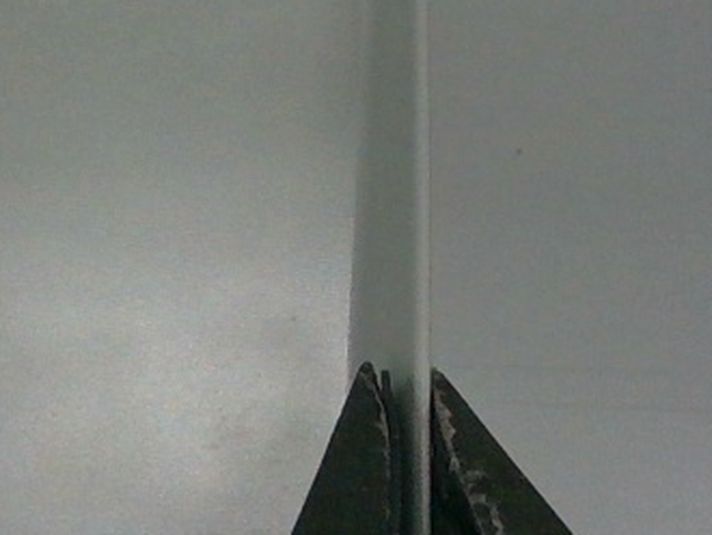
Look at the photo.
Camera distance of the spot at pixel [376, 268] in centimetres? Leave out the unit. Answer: 10.6
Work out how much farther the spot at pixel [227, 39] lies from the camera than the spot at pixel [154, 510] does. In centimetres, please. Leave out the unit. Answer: 2.7
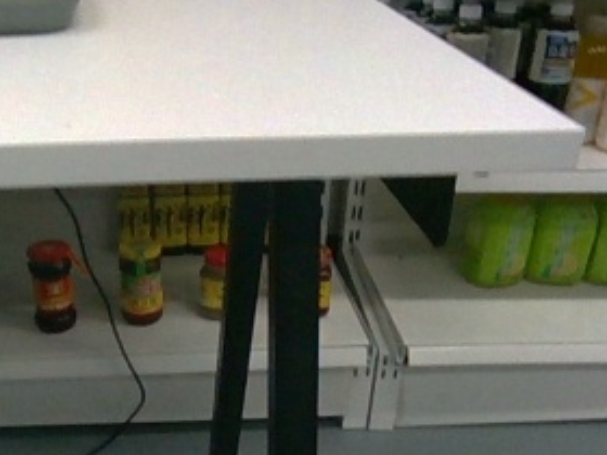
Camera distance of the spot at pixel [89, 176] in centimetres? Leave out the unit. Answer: 42.3
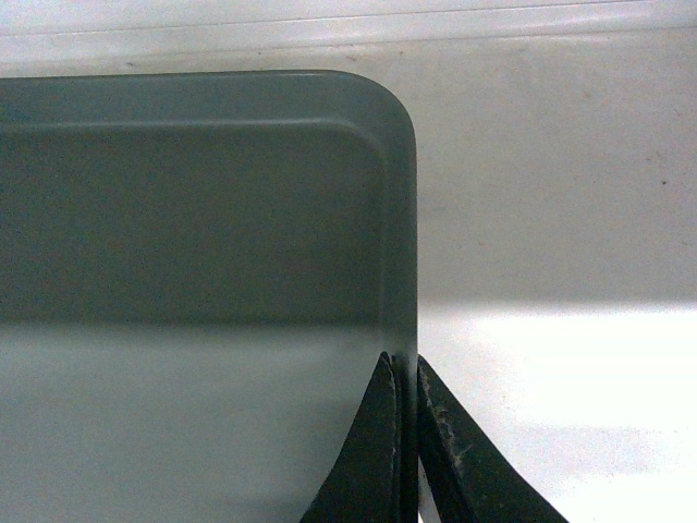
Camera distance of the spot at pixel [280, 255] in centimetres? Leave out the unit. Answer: 13.9
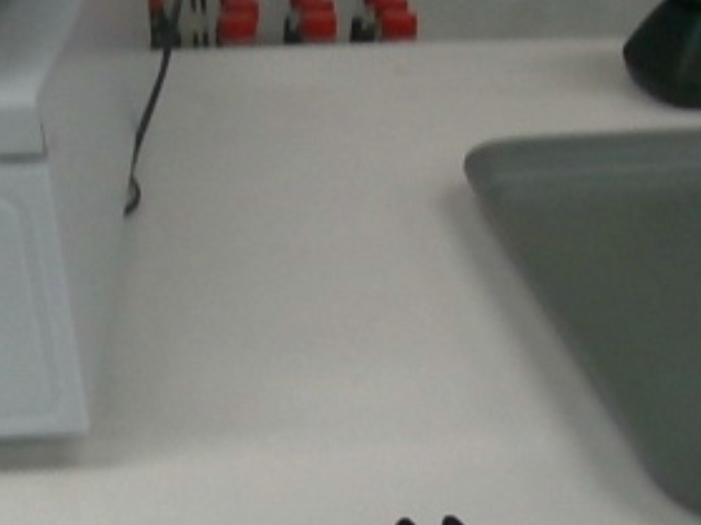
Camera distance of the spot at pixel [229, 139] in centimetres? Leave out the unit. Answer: 55.0
